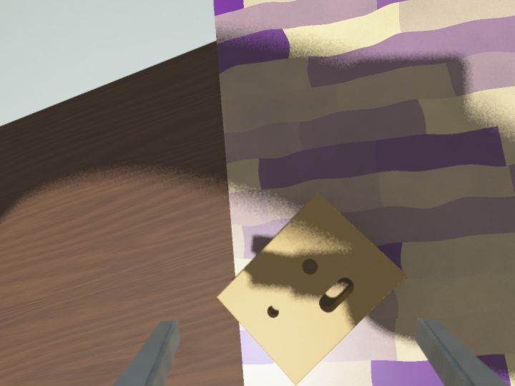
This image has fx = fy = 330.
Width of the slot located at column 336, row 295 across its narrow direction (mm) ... 8 millimeters
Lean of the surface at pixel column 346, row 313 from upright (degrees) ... 90 deg
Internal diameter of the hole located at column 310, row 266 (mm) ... 7 millimeters
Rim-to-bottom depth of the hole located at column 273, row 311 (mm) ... 7 millimeters
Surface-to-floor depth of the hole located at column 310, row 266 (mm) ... 6 millimeters
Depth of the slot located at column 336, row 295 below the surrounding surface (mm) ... 14 millimeters
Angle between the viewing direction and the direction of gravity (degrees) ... 13 deg
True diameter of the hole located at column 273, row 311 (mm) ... 6 millimeters
